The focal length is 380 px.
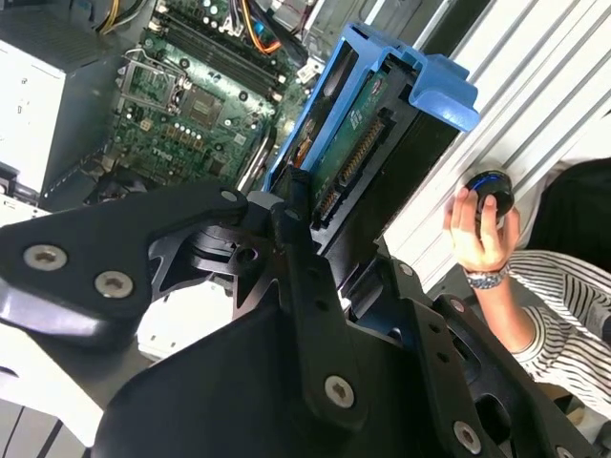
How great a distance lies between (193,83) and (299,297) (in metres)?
0.432

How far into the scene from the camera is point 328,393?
62 mm

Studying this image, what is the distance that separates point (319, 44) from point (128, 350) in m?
0.423

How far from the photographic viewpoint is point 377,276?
127 mm

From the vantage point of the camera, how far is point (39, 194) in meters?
0.371

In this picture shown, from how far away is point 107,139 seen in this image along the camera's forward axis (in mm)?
487

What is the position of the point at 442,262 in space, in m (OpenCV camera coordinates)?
(0.227, 0.058, 0.618)

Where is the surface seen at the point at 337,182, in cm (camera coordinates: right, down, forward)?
(1.1, -1.4, 12.3)

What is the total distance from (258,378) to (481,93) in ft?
1.646

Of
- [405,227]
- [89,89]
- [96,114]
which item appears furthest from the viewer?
[405,227]

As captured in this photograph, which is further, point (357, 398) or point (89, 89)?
point (89, 89)

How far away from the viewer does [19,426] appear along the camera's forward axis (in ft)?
3.959

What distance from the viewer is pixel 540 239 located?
0.808m

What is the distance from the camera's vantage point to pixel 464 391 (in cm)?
7.8

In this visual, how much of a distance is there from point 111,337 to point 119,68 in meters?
0.434

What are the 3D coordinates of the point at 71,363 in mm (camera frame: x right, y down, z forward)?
(-38, 22, 62)

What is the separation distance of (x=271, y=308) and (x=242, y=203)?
1.45 inches

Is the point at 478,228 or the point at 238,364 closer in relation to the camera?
the point at 238,364

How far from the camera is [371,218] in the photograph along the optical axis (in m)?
0.126

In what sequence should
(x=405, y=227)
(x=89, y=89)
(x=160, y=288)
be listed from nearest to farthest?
(x=160, y=288), (x=89, y=89), (x=405, y=227)

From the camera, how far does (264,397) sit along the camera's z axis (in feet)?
0.214

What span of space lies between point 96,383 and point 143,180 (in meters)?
0.434

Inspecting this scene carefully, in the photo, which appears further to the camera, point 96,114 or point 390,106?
point 96,114
